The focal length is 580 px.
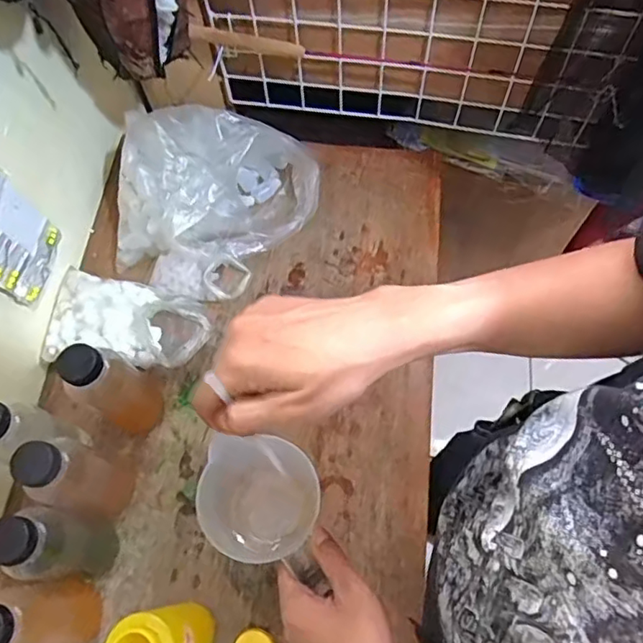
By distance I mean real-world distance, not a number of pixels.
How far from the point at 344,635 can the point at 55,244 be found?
552 mm

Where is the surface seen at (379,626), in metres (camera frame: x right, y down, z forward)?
(0.042, 0.223, 0.419)

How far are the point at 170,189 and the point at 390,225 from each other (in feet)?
0.997

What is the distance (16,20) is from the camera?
0.619 meters

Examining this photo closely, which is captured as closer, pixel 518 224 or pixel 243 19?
pixel 243 19

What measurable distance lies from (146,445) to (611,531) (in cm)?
56.0

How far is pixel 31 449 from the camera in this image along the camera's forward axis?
20.48 inches

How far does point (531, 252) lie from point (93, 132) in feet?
2.628

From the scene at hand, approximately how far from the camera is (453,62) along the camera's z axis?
77.3cm

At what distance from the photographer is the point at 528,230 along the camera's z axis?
3.516ft

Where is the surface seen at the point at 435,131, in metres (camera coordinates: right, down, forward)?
(0.186, -0.309, 0.938)

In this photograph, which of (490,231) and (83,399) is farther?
(490,231)

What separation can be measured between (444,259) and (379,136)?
0.978 ft

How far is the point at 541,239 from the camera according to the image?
1.088 meters

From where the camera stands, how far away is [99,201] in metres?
0.834

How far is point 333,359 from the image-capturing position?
1.105 feet

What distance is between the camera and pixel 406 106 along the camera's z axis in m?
0.866

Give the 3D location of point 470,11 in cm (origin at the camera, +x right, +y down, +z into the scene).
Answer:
(18.2, -38.0, 70.6)

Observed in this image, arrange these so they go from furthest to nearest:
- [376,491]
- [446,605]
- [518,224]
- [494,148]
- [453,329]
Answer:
[518,224], [494,148], [376,491], [446,605], [453,329]

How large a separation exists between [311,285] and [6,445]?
40.6 cm

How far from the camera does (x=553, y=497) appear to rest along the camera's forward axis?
31.5 cm

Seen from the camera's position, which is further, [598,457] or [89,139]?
[89,139]

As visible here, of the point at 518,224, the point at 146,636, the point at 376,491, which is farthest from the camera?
the point at 518,224
